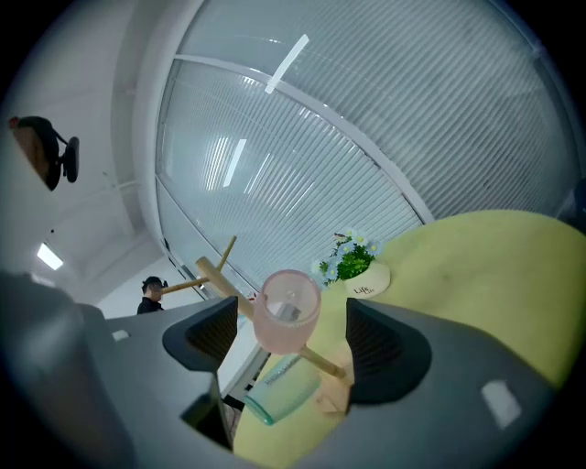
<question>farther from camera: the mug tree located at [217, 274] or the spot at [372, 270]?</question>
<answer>spot at [372, 270]</answer>
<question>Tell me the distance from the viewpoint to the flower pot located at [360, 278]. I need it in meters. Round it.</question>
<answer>0.31</answer>
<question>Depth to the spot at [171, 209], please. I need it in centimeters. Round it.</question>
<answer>112</answer>
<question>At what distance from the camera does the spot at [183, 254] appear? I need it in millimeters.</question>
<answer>1524</answer>
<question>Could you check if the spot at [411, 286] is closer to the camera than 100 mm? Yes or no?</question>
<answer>no</answer>
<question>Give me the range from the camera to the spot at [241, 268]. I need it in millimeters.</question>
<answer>993</answer>
